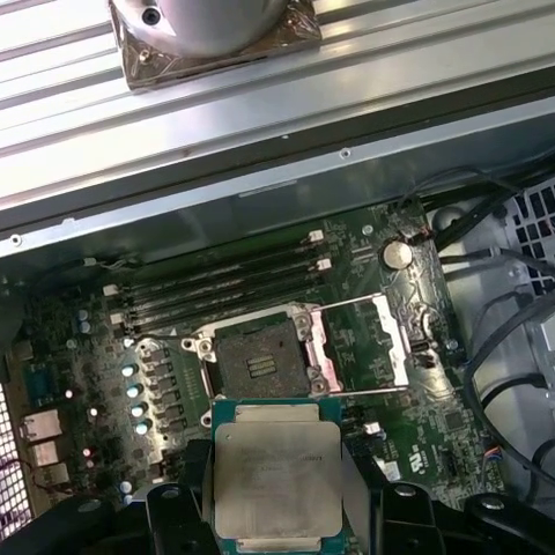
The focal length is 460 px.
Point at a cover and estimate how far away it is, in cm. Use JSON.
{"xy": [376, 342], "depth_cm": 32.6}
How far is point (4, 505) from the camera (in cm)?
26.2
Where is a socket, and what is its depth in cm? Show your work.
Position in the image: (257, 362)
Opposite edges: (207, 373), (324, 344)
Span in pixels = √((324 - 207)² + (373 - 344)²) = 121 px
True span ≈ 8.4 cm
Distance from the camera = focal length · true span / span in pixels = 460 · 8.4 / 121 = 31.9 cm
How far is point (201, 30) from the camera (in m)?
0.332
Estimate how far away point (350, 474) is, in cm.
14.0
